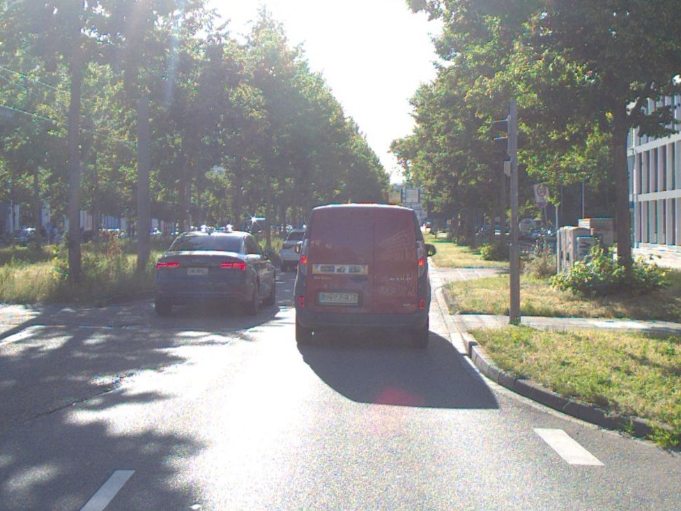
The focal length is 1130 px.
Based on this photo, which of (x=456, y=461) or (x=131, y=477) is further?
(x=456, y=461)

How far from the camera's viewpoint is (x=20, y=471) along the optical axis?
704cm

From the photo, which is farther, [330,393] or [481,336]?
[481,336]

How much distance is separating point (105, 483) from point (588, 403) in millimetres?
4665

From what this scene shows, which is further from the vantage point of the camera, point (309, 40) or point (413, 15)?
point (309, 40)

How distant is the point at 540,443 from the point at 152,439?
9.28ft

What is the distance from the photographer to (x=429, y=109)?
51.5m

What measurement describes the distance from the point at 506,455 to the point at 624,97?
590 inches

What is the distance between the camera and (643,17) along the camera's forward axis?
18678 millimetres

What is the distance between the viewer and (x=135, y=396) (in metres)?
10.0

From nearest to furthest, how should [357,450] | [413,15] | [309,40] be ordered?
[357,450] → [413,15] → [309,40]

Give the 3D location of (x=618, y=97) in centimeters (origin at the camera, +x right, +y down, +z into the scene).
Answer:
(537, -290, 2163)

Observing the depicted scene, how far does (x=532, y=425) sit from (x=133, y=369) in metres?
4.63

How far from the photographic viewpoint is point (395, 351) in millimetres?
14157

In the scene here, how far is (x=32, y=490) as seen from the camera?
651cm

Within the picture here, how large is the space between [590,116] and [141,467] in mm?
19073

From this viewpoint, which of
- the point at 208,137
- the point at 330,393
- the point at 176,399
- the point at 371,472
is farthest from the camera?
the point at 208,137

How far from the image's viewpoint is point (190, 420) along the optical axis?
351 inches

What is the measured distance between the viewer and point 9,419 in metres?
8.84

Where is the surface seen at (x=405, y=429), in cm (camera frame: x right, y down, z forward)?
(50, 127, 870)

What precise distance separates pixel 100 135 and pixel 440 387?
171 feet

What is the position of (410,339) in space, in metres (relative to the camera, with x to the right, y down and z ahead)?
(0.94, 1.09, 15.33)

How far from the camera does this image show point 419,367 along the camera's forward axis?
12640 millimetres
